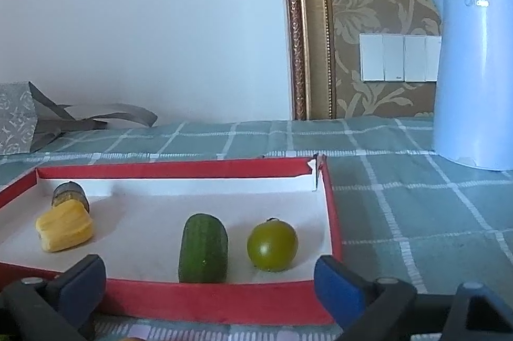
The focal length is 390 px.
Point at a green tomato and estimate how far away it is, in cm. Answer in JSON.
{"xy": [273, 246], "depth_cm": 24.9}
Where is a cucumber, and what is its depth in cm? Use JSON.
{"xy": [203, 255], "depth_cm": 24.3}
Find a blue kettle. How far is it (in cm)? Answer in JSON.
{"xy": [495, 74], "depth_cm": 36.5}
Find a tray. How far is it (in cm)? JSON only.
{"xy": [222, 302], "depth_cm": 20.9}
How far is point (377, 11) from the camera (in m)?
0.638
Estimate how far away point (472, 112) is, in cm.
39.2
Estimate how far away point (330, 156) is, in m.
0.478
